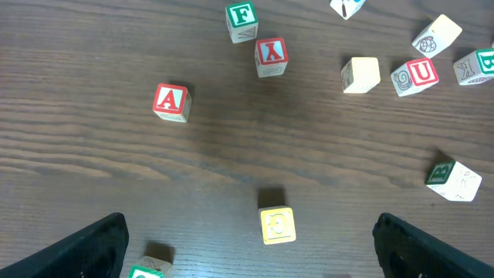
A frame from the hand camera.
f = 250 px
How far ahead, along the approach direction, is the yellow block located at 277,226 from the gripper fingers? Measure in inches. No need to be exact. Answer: 4 in.
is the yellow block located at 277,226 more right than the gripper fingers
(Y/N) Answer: Y.
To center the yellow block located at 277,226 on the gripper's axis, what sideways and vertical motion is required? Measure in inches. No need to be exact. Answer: Right 1 in and down 4 in.
